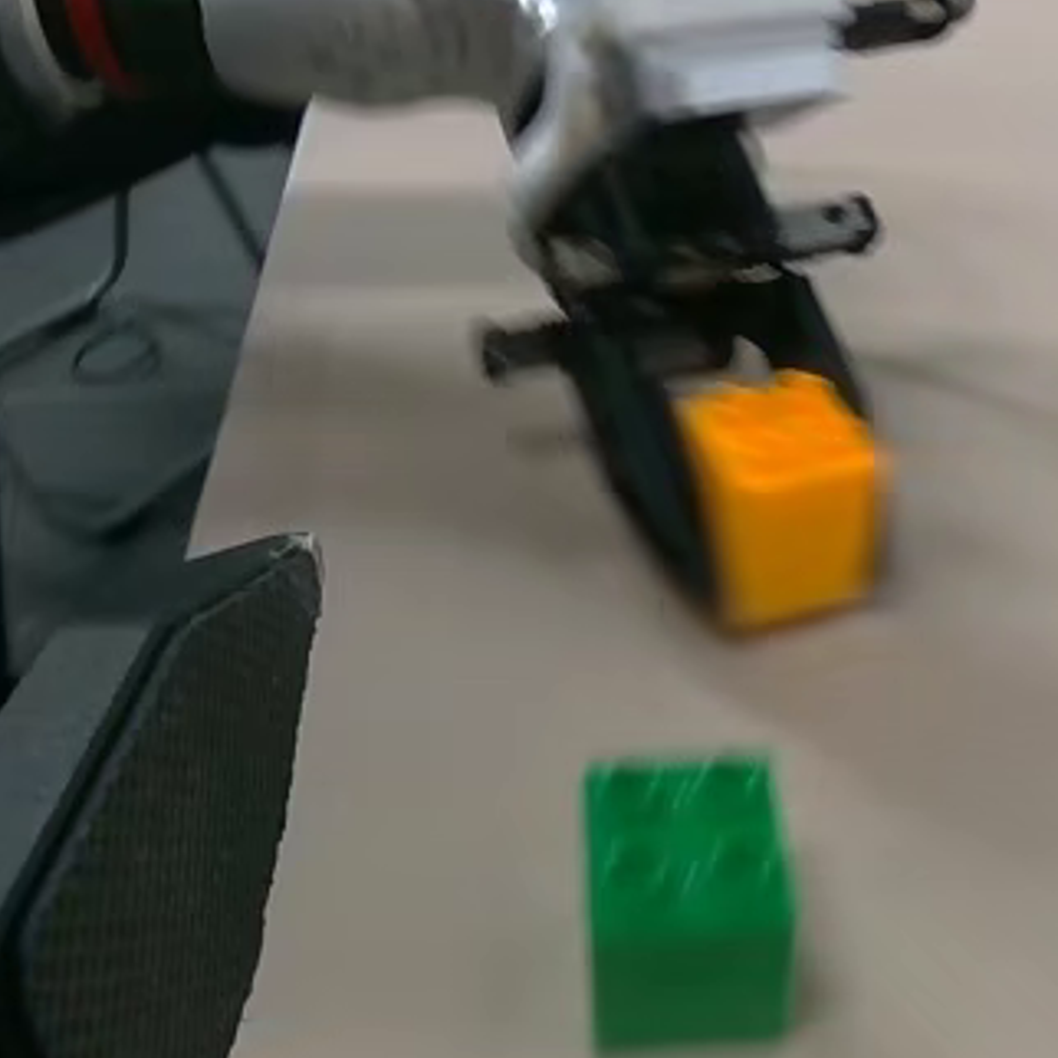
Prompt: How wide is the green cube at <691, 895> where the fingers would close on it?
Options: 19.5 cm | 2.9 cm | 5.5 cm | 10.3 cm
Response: 2.9 cm

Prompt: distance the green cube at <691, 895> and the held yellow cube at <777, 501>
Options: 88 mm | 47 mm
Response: 88 mm

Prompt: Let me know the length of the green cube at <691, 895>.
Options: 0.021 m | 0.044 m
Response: 0.044 m

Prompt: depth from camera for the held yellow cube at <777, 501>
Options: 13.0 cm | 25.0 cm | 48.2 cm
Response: 25.0 cm

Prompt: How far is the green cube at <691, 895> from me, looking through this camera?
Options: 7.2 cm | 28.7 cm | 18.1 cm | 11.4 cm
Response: 18.1 cm

